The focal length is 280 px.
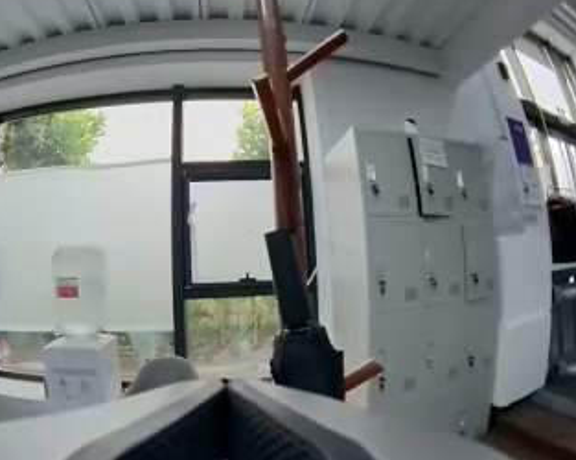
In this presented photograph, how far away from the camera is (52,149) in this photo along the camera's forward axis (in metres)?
1.66

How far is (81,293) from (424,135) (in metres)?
1.97

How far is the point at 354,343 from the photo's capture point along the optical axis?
4.497ft

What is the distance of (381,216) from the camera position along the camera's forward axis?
1.34 meters

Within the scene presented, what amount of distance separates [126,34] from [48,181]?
4.098 ft

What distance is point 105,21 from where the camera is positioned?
1.43 m

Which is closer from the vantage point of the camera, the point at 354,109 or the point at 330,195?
the point at 330,195

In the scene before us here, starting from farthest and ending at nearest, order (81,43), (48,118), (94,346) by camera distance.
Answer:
(48,118), (81,43), (94,346)

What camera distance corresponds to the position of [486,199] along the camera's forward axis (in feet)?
5.11

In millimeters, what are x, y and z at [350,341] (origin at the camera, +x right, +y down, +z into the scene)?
(341, 578, 1412)

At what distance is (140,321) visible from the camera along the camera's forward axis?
1.65m

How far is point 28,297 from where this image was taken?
146.5 centimetres

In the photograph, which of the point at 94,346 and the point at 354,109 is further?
the point at 354,109

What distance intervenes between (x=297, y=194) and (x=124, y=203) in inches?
73.15

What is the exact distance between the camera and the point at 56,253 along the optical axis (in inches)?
42.34

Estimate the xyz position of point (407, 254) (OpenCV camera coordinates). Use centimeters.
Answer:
(58.6, 11.7, 134.4)

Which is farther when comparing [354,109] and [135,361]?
[354,109]

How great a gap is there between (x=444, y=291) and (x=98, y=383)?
1.79 metres

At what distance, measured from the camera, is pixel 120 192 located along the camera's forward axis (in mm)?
1748

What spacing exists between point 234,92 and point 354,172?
129.1 centimetres

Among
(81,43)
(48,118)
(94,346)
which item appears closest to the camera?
(94,346)

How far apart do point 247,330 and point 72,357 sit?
1.14 meters

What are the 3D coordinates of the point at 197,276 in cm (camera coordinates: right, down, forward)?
(-61.1, 32.4, 180.9)
